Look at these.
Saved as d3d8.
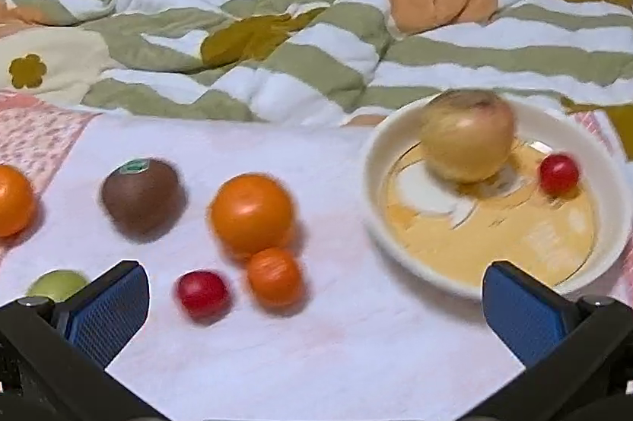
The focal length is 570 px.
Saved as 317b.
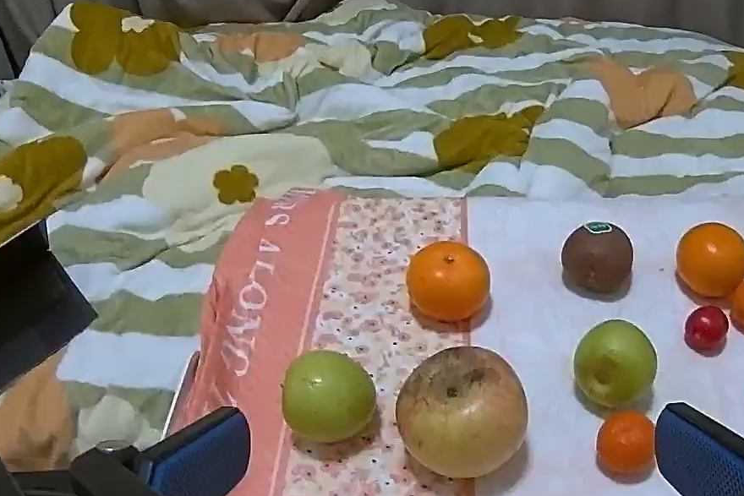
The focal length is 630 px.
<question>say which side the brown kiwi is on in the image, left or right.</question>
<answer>Right</answer>
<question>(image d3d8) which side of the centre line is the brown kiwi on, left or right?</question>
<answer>Left</answer>
